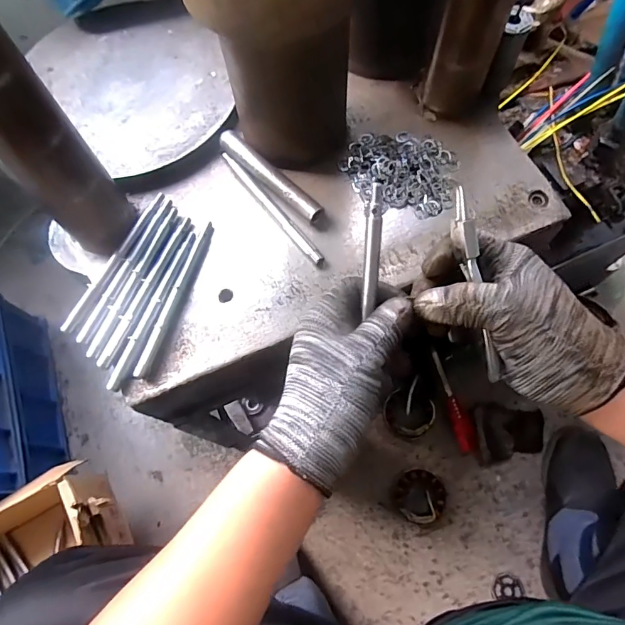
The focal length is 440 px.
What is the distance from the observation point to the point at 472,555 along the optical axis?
2.329 ft

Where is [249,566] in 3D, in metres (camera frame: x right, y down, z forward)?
(-0.036, 0.145, 0.250)

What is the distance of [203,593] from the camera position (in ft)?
0.784

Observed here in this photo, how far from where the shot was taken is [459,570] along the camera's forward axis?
2.308 feet

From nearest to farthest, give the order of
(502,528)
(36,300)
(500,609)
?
(500,609) < (502,528) < (36,300)

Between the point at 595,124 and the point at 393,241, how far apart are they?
380 mm

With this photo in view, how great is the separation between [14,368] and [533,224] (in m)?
0.796

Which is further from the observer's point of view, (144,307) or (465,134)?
(465,134)

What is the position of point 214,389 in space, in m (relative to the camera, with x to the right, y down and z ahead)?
(-0.099, 0.078, 0.441)

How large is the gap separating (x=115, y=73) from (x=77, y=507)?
52.8 cm

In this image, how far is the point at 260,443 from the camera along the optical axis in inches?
11.00

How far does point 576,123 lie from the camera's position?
55.9 centimetres

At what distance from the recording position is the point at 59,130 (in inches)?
13.02

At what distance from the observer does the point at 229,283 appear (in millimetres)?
421

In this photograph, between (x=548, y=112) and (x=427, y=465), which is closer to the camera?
(x=548, y=112)

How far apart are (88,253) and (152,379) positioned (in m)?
0.155

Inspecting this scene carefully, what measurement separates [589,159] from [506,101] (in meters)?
0.142

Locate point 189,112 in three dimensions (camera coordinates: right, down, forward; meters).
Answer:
(-0.133, -0.217, 0.473)

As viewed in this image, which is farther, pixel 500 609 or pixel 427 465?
pixel 427 465

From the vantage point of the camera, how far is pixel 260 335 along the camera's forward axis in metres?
0.398

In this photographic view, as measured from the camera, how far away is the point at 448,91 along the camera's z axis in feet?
1.494

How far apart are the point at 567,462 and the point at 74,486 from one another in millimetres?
704

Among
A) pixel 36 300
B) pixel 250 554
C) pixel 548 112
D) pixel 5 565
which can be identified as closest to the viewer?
pixel 250 554
